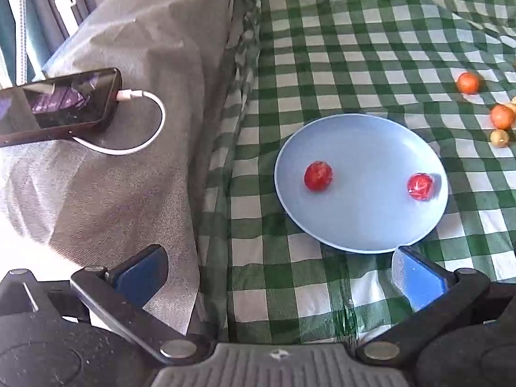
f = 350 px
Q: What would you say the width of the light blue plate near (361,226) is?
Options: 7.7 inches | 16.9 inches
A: 7.7 inches
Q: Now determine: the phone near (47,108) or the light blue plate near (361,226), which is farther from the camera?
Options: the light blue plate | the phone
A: the light blue plate
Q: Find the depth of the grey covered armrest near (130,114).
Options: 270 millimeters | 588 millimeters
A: 270 millimeters
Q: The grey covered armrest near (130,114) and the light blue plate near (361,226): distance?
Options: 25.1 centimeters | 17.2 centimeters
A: 25.1 centimeters
